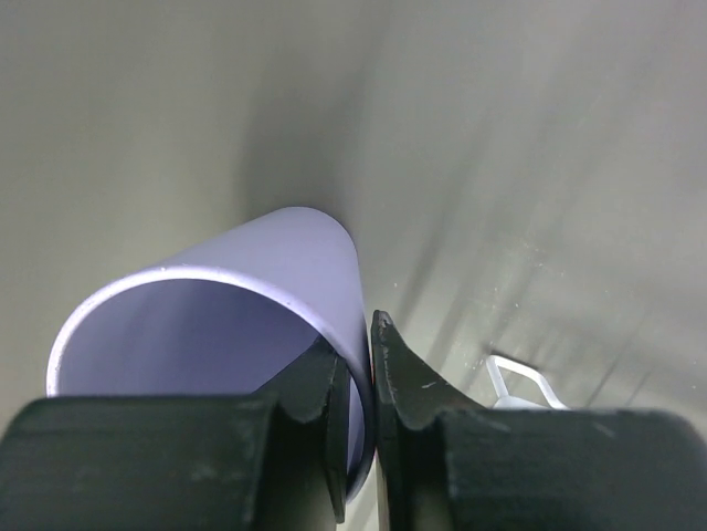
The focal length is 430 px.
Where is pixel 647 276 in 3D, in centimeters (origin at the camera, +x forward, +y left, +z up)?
(21.5, -14.5, -0.5)

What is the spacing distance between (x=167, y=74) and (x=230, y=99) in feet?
0.11

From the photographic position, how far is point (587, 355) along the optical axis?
0.23 m

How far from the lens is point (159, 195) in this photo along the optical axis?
0.23 m

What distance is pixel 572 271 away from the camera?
21.8 centimetres

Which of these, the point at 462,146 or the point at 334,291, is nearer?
the point at 334,291

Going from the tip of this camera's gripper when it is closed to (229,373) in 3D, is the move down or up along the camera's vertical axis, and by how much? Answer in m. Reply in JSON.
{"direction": "down", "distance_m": 0.023}

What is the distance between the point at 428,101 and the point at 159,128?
5.21 inches

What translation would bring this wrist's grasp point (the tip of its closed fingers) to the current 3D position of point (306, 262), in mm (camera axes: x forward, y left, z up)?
(-21, 16, 20)

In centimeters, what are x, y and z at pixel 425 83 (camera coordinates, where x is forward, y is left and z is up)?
(19.6, -3.0, 8.3)

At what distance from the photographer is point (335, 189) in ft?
0.71

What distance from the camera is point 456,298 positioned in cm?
22.8

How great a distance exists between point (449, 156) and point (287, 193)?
81 mm

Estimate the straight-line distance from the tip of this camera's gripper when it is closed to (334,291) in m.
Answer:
0.03

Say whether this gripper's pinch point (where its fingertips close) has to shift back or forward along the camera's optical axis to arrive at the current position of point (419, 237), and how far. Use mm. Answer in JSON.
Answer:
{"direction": "forward", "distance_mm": 70}

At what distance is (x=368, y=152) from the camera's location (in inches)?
8.19

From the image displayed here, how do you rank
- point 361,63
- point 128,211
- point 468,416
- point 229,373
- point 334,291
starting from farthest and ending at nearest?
1. point 128,211
2. point 361,63
3. point 229,373
4. point 334,291
5. point 468,416

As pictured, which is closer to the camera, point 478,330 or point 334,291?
point 334,291

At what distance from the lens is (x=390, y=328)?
126 millimetres

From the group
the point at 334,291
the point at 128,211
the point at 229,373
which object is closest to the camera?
the point at 334,291

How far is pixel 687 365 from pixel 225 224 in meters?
0.26

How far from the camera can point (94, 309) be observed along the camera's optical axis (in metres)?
0.10

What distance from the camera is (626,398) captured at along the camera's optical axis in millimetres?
238

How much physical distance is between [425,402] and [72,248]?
24.0cm

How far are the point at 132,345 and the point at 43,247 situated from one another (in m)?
0.16

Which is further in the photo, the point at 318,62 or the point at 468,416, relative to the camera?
the point at 318,62

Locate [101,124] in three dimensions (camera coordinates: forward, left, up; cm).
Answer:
(21.5, 13.0, 7.1)
